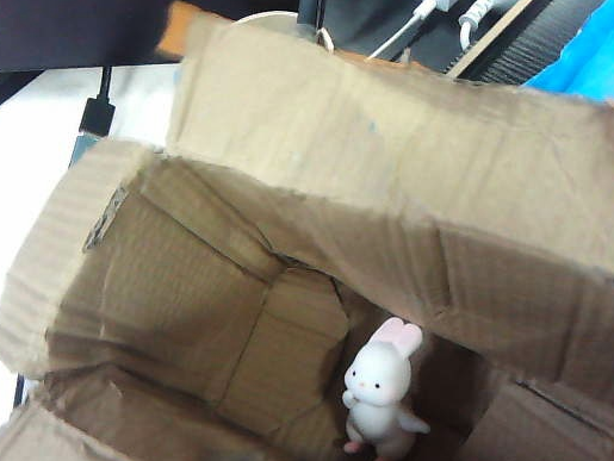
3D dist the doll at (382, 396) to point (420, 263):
8.0 cm.
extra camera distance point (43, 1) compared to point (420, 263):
17.3 cm.
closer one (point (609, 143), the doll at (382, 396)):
Point (609, 143).
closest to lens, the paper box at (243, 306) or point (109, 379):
Point (109, 379).
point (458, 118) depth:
17.3 cm.
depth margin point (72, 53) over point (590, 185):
25.2 cm.
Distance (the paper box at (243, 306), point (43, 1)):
24.1 cm.
